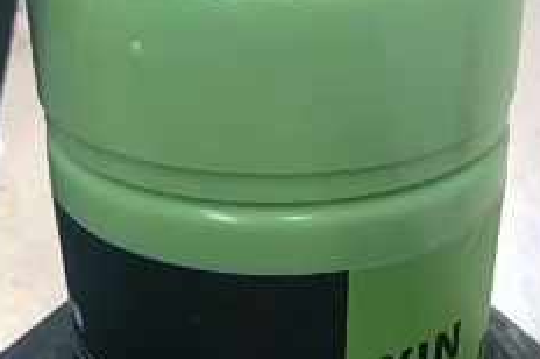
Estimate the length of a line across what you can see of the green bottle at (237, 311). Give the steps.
Real size ≈ 4.4 cm
Edge pixels: (75, 311), (487, 311)
Size in pixels = 487 − 75 = 412 px
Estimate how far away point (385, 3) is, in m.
0.072
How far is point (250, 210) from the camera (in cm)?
7.8
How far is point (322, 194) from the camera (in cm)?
7.8
